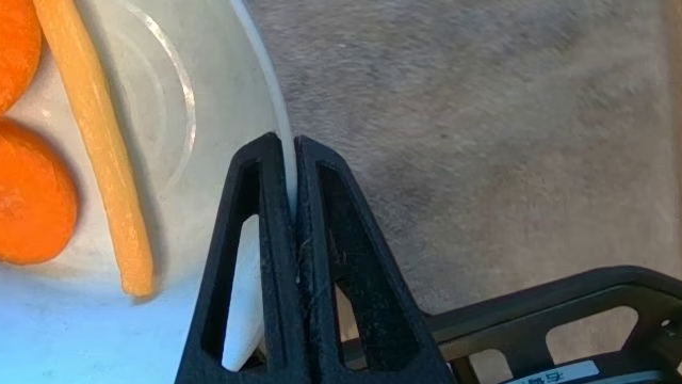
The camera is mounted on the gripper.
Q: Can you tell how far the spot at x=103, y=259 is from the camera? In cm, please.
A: 16.4 cm
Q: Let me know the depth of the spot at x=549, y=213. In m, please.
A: 0.825 m
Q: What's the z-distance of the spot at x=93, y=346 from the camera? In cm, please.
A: 15.5 cm
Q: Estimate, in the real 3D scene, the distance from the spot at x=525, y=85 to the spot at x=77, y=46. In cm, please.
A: 68.7 cm
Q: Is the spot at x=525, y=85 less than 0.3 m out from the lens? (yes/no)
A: no
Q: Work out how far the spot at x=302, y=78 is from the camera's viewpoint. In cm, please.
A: 76.5 cm
